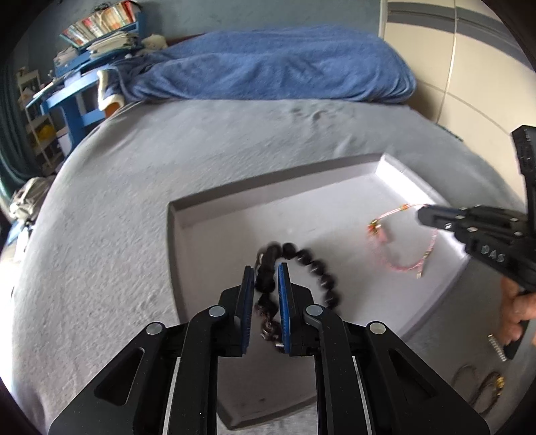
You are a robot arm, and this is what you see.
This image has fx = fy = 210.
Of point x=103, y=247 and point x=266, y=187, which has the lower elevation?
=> Point x=103, y=247
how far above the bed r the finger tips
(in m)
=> 0.037 m
